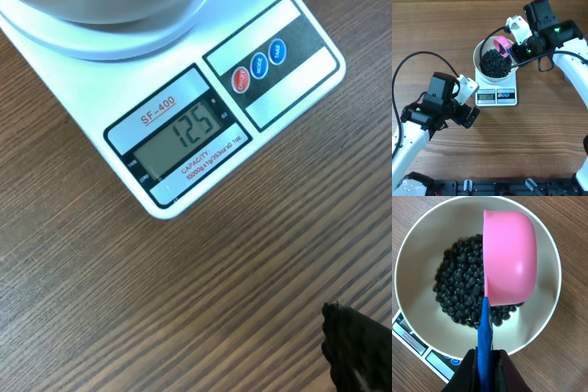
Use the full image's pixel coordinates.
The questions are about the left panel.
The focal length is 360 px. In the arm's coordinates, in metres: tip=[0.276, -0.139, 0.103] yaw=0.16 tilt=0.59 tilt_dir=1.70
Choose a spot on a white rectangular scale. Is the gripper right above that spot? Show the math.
White rectangular scale: pixel (144, 80)
Spot straight below the gripper: (163, 279)
Offset right in the picture ~ -0.011 m
Offset up in the picture ~ 0.111 m
Picture right, in the arm's axes = (cos(yaw), sin(yaw)) = (cos(0.16), sin(0.16)) = (0.987, 0.159)
Picture up, in the arm's axes = (-sin(yaw), cos(yaw)) = (-0.159, 0.987)
Move = offset right * picture right + offset up * picture up = -0.011 * (0.987, 0.159) + 0.111 * (-0.159, 0.987) = (-0.029, 0.108) m
New position = tip + move = (0.276, -0.139) + (-0.029, 0.108) = (0.247, -0.031) m
Length of the move = sqrt((-0.029)**2 + 0.108**2) = 0.112 m
Lined up (within 0.02 m)? 0.112 >= 0.02, so no
